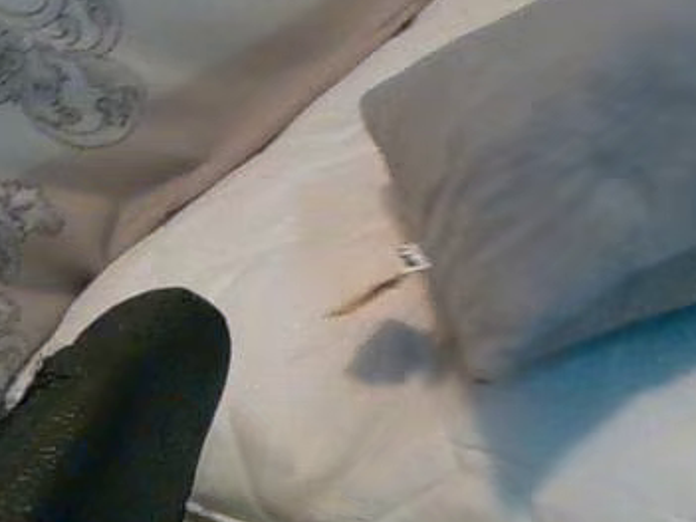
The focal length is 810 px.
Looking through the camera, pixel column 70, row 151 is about 61.6 cm away.
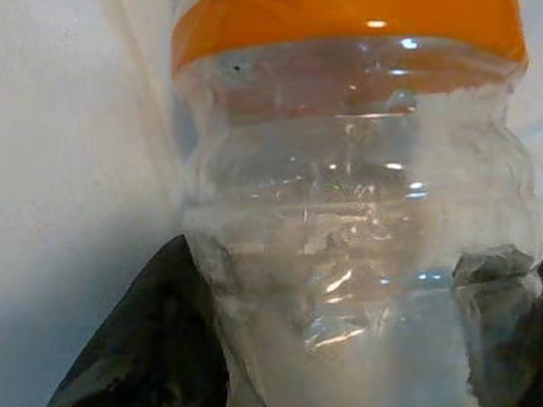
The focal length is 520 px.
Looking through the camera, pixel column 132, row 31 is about 9.1 cm away.
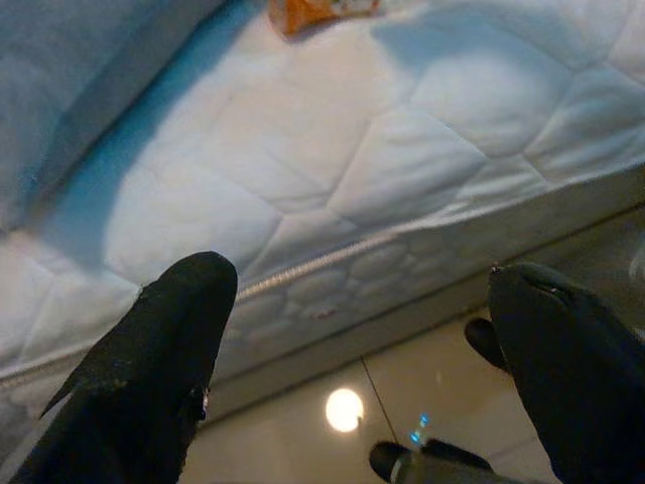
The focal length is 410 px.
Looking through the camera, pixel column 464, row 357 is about 77.2 cm away.
